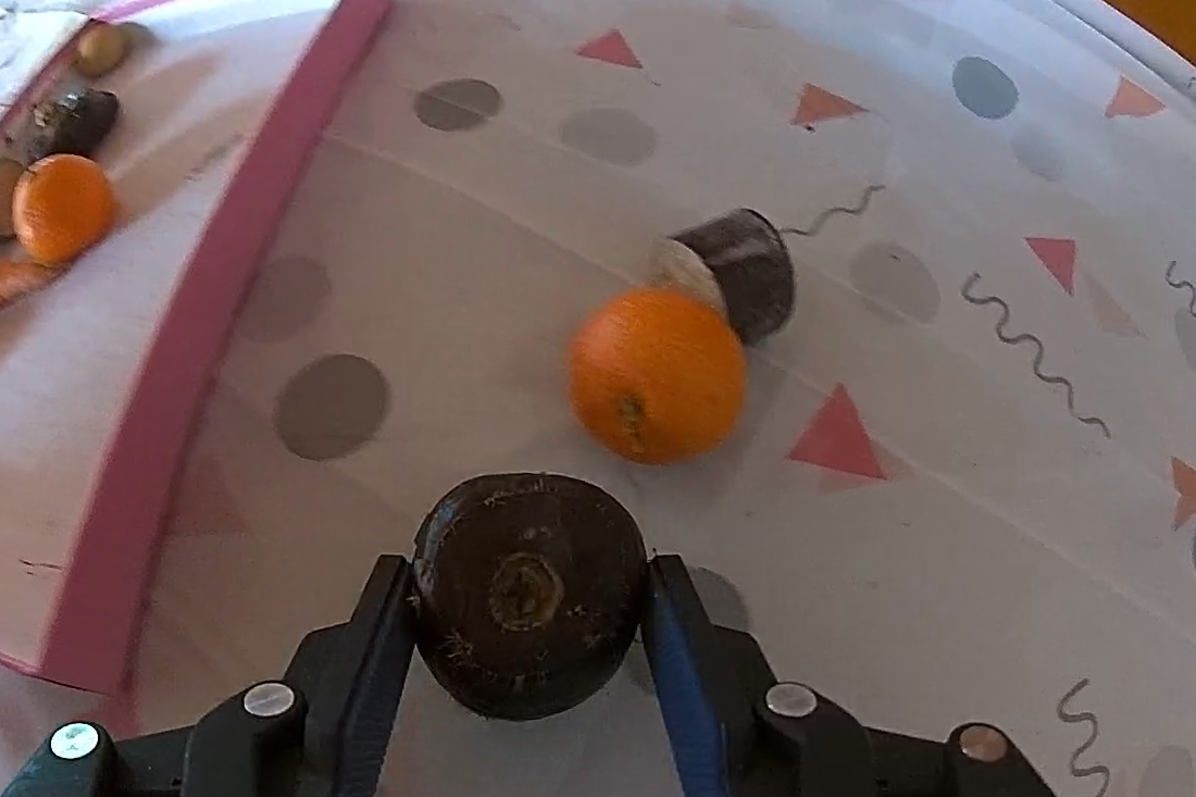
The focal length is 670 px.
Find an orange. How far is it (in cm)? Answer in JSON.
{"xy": [659, 368], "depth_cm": 13.5}
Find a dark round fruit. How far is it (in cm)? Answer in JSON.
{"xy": [526, 564], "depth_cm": 10.9}
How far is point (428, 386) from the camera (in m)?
0.17
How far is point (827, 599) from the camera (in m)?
0.14
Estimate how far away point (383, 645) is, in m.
0.09
